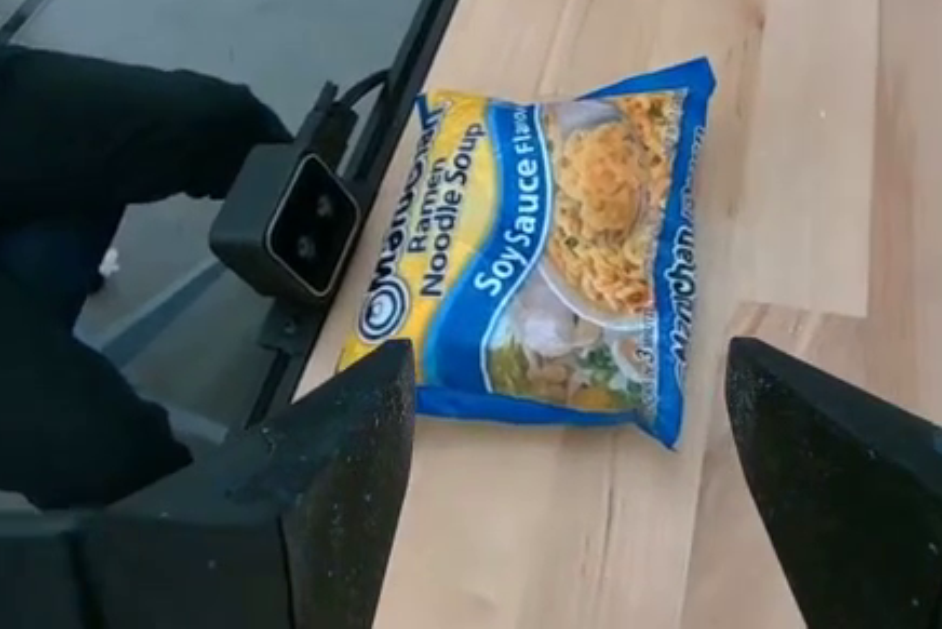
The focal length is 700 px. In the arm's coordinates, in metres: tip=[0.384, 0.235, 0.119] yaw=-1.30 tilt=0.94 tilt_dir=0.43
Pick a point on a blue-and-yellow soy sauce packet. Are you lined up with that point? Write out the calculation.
Blue-and-yellow soy sauce packet: pixel (558, 258)
Spot straight below the gripper: (635, 523)
Error right in the picture ≈ -0.016 m
Error up in the picture ≈ 0.075 m
Picture right, in the arm's axes = (cos(yaw), sin(yaw)) = (cos(-1.30), sin(-1.30)) = (0.267, -0.964)
Picture up, in the arm's axes = (-sin(yaw), cos(yaw)) = (0.964, 0.267)
Move = error right × picture right + error up × picture up = -0.016 × (0.267, -0.964) + 0.075 × (0.964, 0.267) = (0.068, 0.035) m
New position = tip + move = (0.384, 0.235) + (0.068, 0.035) = (0.452, 0.270) m
Distance to move = √(0.068² + 0.035²) = 0.076 m
Lined up (within 0.02 m)? 0.076 ≥ 0.02, so no
